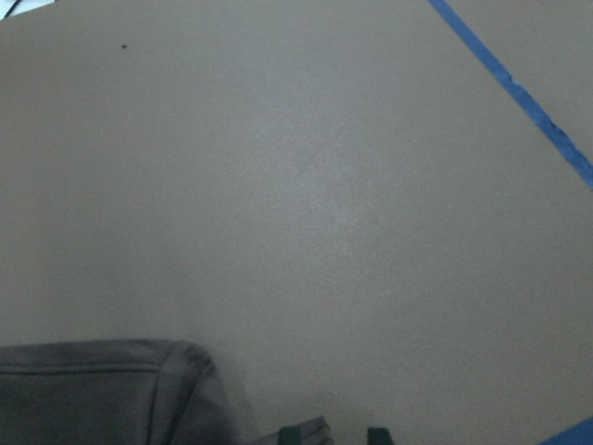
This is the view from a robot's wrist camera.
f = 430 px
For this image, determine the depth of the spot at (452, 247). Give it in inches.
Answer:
8.7
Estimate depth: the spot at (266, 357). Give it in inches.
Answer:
8.0
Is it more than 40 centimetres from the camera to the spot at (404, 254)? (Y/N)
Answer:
N
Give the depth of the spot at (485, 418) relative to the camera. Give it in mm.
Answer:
185
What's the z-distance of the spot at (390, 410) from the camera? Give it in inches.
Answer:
7.4
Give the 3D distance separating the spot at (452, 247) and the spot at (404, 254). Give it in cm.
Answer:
2.5
